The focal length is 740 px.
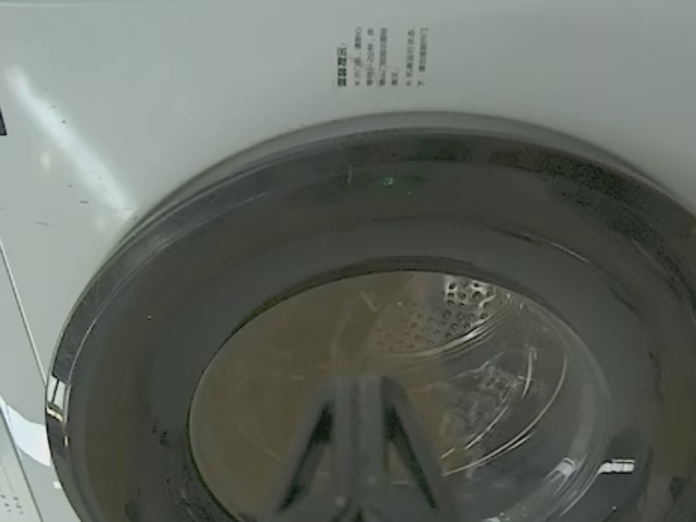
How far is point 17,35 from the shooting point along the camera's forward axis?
39.2 centimetres

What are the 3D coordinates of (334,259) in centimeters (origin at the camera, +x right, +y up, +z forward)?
(-0.9, 0.1, 42.1)

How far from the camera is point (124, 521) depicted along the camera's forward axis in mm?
521

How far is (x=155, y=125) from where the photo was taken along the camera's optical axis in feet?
1.36

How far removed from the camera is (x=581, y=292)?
43.8 centimetres

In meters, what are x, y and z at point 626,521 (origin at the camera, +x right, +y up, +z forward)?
(0.208, -0.194, 0.542)

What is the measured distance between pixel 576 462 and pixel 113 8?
0.43m

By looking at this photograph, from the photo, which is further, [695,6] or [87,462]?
[87,462]

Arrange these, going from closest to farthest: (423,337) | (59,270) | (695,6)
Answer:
1. (695,6)
2. (59,270)
3. (423,337)

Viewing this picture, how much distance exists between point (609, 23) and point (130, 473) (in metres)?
0.41

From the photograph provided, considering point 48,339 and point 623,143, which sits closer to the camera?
point 623,143

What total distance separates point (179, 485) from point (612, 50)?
1.315ft

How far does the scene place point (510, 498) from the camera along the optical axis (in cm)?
60.2

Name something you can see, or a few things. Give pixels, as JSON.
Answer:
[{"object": "door glass", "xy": [511, 372]}]

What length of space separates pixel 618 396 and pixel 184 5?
14.04 inches

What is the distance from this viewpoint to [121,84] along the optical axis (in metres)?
0.40

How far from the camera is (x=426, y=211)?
39.8 cm

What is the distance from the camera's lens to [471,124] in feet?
1.27
